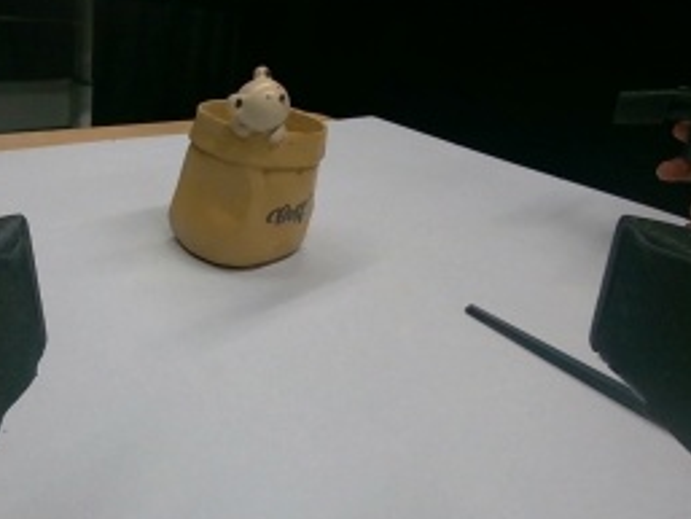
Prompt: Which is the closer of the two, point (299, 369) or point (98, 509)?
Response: Point (98, 509).

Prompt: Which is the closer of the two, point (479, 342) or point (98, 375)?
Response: Point (98, 375).

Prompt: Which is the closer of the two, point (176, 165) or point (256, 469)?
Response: Point (256, 469).

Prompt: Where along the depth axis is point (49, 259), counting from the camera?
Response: 28.8cm.

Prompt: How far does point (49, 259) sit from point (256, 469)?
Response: 16.8cm.

